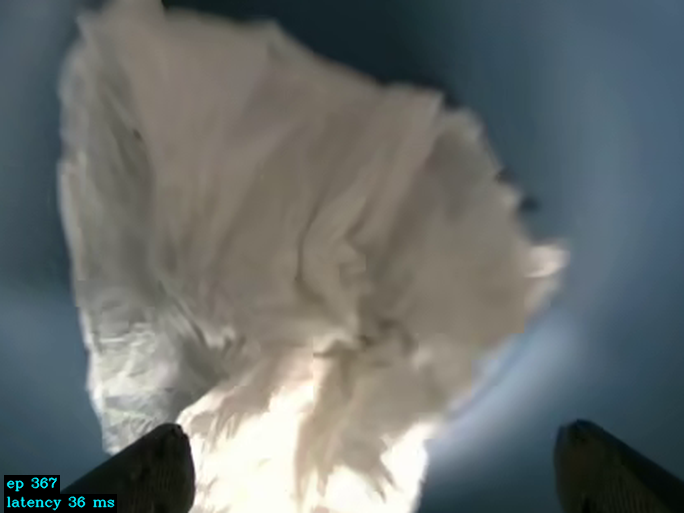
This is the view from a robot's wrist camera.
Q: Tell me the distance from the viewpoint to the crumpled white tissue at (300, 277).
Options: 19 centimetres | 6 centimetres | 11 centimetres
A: 11 centimetres
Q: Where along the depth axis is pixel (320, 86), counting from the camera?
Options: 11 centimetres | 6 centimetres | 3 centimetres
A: 11 centimetres
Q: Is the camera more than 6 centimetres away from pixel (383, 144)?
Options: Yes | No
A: Yes
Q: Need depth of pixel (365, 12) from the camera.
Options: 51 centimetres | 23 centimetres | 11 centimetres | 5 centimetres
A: 11 centimetres
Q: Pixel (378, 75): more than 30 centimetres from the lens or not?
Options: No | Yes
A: No
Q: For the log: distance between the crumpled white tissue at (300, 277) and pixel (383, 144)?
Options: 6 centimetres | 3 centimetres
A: 3 centimetres
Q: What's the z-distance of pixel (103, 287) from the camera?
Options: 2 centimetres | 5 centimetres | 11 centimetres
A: 11 centimetres
